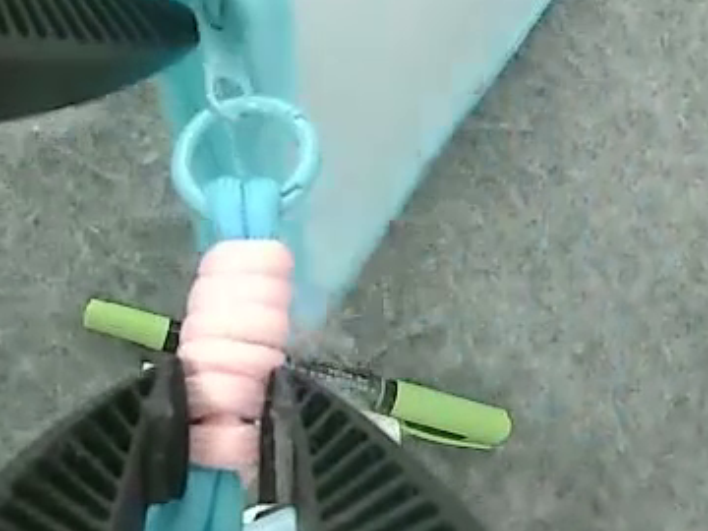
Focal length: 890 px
Estimate depth: the pink strap at (235, 321). Roughly 13.7 cm.
What's the 3D distance the pink strap at (235, 321) to the point at (471, 392)? Roughly 18.4 cm.
what depth is the green marker at (423, 410) at Roughly 29.2 cm.
For this image, determine the depth of the point at (671, 85). Roughly 35.7 cm.
What's the distance from my viewpoint to the point at (63, 524)? Roughly 9.7 cm.
Looking from the camera, how much further away is the point at (471, 392) than the point at (260, 42)? Roughly 13.0 cm.
Tell me the distance from the viewpoint to the point at (488, 154). Roughly 32.9 cm.
closer to camera: the point at (655, 472) or the point at (343, 461)? The point at (343, 461).
